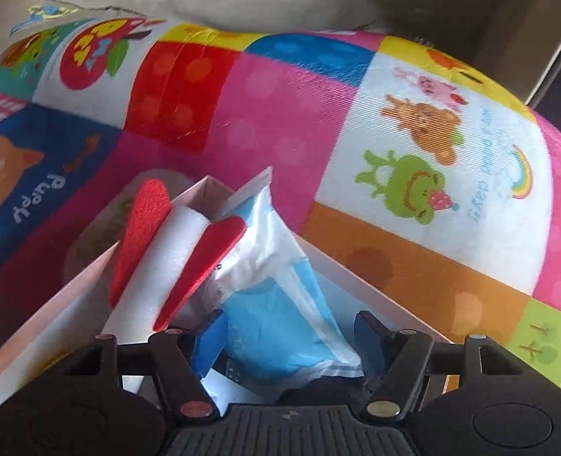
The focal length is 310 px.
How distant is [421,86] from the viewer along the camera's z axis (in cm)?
23.6

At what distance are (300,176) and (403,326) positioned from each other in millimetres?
127

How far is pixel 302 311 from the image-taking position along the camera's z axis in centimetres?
15.1

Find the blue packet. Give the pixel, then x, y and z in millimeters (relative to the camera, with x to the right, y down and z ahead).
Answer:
(280, 316), at (0, 43, 149)

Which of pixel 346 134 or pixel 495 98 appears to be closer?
pixel 346 134

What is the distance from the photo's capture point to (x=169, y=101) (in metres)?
0.250

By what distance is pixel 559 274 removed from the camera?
0.637 feet

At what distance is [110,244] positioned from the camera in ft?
0.725

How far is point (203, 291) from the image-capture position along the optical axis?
0.160 meters

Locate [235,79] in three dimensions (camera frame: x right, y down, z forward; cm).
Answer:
(-3.6, -11.9, 23.2)

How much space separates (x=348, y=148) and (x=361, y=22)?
2.119 feet

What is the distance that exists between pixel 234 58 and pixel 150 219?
0.158 meters

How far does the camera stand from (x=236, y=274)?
0.158 meters

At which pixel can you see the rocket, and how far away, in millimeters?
[166,260], 148 millimeters

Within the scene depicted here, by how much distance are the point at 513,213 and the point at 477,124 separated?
3.18 inches

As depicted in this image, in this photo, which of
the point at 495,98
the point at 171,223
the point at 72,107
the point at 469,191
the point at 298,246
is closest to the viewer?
the point at 171,223

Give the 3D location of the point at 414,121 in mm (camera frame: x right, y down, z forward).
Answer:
(101, -82, 216)

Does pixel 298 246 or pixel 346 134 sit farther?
pixel 346 134

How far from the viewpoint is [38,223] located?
0.678 feet
